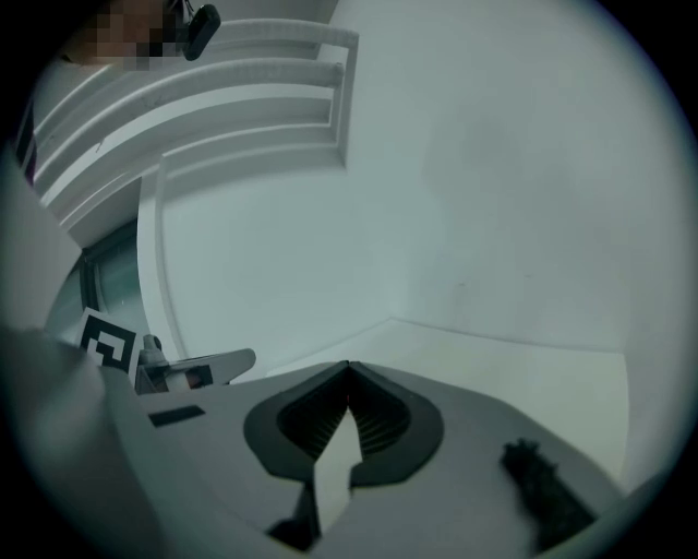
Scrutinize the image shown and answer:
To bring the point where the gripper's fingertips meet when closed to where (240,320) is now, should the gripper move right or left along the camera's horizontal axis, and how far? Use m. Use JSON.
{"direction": "left", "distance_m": 0.421}

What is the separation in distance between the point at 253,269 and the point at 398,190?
24.23 inches

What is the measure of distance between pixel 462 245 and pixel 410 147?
0.329 m

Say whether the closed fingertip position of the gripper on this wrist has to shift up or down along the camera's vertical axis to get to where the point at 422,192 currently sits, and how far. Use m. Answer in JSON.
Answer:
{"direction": "up", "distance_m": 0.307}

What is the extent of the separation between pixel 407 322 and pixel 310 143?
1.027 metres

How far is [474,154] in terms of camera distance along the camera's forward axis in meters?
0.263

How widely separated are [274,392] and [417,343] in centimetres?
51.5

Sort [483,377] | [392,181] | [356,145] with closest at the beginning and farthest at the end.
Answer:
[483,377] < [392,181] < [356,145]

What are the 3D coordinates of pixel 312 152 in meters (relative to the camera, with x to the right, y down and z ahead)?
(-0.200, -0.661, 0.729)

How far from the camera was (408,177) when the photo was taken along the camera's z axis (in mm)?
459

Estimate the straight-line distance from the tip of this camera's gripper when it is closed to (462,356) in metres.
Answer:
0.396

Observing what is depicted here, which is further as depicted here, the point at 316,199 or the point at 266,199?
the point at 316,199

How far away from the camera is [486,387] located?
0.223 metres

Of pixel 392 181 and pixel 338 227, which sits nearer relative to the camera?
pixel 392 181

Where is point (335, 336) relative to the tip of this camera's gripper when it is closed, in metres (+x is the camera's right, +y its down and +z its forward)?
(-0.060, 0.205, 0.592)

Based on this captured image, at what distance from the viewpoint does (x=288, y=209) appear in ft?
2.187

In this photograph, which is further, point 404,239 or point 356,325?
point 356,325

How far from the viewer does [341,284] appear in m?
0.730

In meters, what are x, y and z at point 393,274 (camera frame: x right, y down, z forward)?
(0.180, -0.015, 0.681)

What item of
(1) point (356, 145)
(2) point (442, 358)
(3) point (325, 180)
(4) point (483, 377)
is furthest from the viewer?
(3) point (325, 180)

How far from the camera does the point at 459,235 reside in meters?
0.374

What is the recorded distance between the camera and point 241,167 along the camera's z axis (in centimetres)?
59.5

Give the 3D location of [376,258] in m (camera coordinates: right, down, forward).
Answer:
(0.123, -0.094, 0.764)

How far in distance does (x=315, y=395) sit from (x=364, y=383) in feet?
0.093

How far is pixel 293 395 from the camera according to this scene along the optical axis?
2.40 inches

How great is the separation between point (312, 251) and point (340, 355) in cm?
43.4

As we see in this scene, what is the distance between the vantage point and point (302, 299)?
0.661 m
